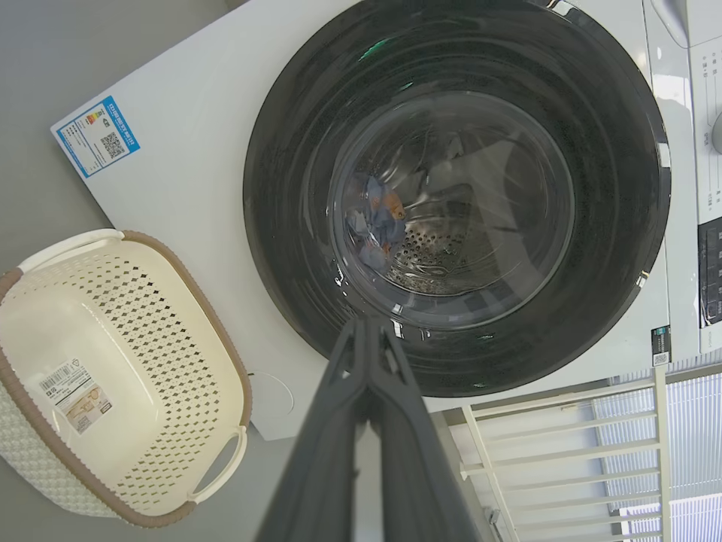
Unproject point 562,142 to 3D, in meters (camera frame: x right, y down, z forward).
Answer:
(0.206, -0.131, 0.357)

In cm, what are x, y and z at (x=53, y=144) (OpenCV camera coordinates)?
(-39.0, -15.9, 45.7)

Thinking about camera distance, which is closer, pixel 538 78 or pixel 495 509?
pixel 538 78

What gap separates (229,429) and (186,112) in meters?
0.374

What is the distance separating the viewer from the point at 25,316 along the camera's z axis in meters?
0.381

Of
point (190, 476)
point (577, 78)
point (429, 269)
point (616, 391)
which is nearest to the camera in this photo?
point (577, 78)

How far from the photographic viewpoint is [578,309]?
0.410 meters

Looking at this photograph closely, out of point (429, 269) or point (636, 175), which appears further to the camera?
point (429, 269)

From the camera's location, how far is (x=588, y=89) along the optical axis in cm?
31.2

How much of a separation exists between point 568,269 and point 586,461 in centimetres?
134.8

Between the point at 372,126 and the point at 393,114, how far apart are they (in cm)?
2.6

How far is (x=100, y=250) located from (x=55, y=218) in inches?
5.06

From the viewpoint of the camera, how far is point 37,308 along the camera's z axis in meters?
0.393

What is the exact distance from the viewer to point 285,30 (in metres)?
0.349

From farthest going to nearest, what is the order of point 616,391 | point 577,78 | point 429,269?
point 616,391
point 429,269
point 577,78

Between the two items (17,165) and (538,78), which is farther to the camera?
(17,165)

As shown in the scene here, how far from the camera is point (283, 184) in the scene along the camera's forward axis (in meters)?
0.398

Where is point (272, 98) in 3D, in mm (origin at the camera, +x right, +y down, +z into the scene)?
(-87, -170, 358)

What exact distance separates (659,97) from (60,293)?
0.658 m

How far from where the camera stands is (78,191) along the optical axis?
0.476 metres

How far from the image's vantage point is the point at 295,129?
1.214ft

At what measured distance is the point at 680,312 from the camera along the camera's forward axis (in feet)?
1.391

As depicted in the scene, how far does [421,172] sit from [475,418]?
1157 millimetres
